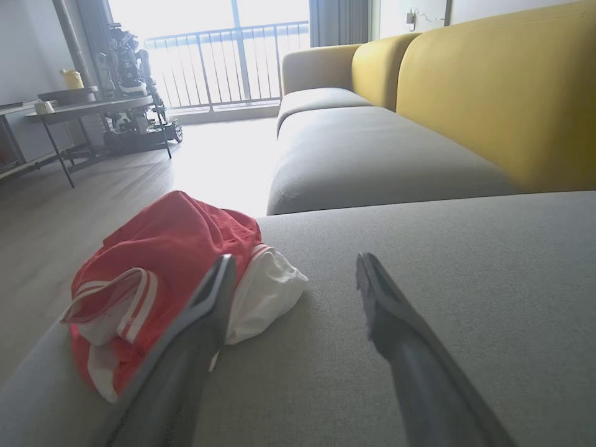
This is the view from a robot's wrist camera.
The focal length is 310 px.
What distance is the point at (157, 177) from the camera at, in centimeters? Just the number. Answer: 195.0
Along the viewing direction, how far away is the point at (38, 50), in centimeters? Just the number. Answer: 236.3
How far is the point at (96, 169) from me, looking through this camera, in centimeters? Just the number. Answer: 223.0
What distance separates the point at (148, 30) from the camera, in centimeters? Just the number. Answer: 315.7
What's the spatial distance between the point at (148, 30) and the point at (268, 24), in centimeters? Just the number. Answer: 130.7
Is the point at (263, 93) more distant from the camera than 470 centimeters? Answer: No.
